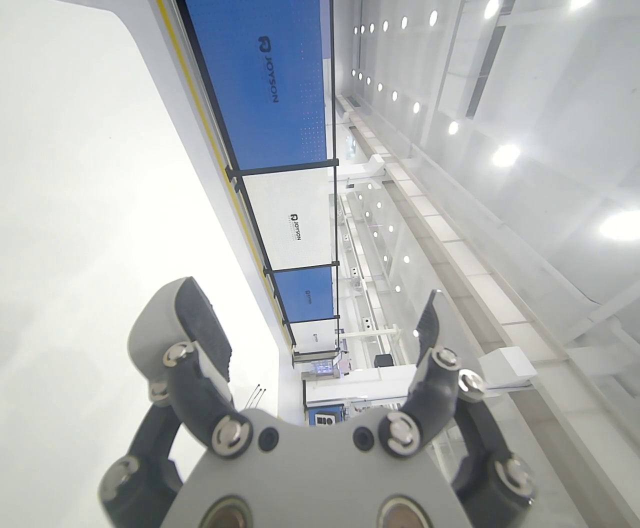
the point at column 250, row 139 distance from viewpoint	1700 millimeters
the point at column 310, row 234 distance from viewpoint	2189 millimeters
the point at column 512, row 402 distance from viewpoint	2627 millimeters
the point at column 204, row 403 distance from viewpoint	69 millimeters
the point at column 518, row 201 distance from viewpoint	2568 millimeters
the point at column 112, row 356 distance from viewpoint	226 millimeters
